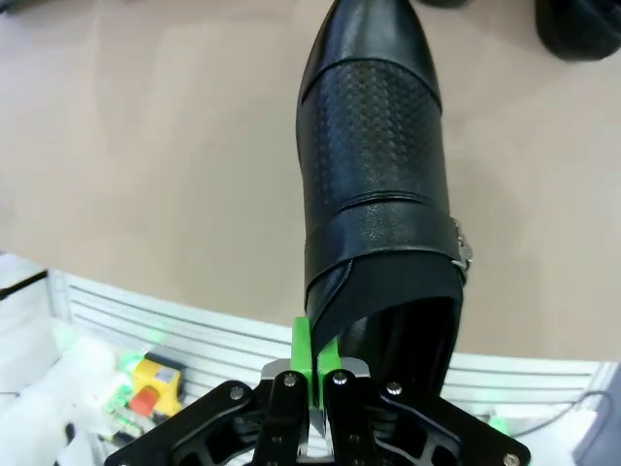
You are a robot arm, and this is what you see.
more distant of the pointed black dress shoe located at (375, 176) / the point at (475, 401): The point at (475, 401)
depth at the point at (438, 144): 158 mm
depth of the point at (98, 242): 343 mm
